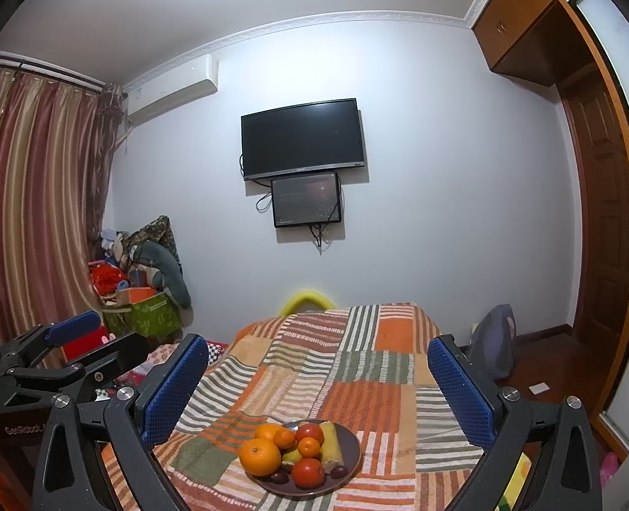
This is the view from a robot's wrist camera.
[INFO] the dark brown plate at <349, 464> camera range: 0.32 m
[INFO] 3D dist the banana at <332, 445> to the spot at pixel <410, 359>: 0.36 m
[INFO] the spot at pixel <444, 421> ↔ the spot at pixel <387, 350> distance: 0.30 m
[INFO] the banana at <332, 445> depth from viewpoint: 0.35 m
